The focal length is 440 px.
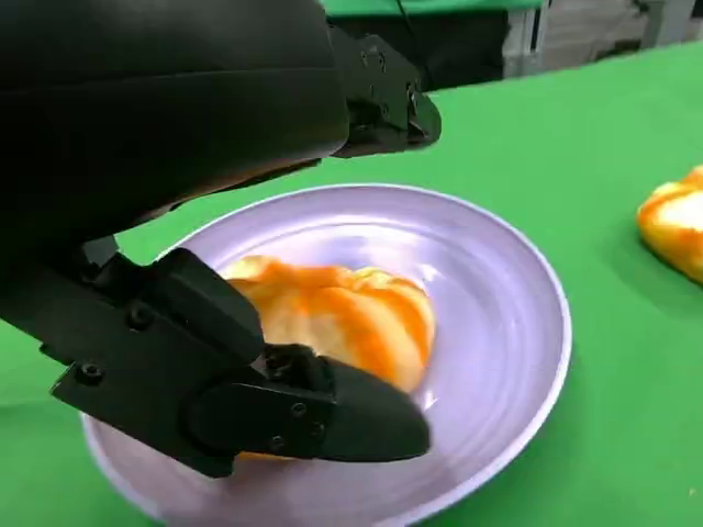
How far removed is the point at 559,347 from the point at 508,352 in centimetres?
2.6

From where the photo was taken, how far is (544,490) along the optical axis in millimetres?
137

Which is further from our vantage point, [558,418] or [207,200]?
[207,200]

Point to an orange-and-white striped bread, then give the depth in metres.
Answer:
(342, 313), 0.146 metres

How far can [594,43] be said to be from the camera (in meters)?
2.36

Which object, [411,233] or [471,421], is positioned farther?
[411,233]

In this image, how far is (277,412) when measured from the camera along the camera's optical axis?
94 millimetres

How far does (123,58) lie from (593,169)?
322 mm

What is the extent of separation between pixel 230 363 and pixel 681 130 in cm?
40.4

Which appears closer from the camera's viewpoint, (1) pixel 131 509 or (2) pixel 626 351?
(1) pixel 131 509

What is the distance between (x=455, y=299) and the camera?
0.681ft

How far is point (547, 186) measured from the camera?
0.29m

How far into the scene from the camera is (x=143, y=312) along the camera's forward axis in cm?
8.1

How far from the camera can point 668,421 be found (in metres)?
0.15

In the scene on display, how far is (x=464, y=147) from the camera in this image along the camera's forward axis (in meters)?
0.36

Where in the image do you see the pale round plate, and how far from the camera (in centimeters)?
[516,286], 19.1 centimeters

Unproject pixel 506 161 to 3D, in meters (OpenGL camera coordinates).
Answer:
(0.115, 0.080, -0.333)

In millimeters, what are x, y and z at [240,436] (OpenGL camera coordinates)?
(-25, -37, -94)
